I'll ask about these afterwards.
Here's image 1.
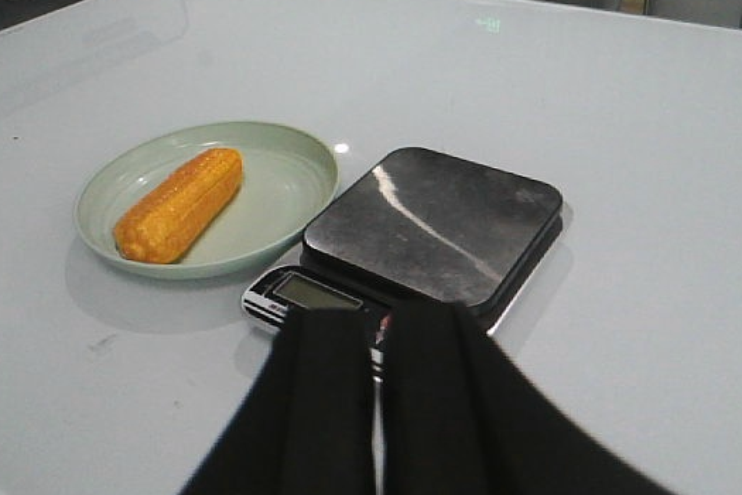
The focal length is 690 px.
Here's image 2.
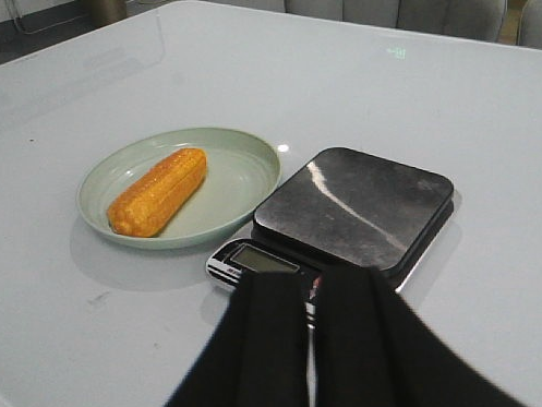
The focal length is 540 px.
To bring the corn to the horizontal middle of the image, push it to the right.
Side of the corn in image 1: left.
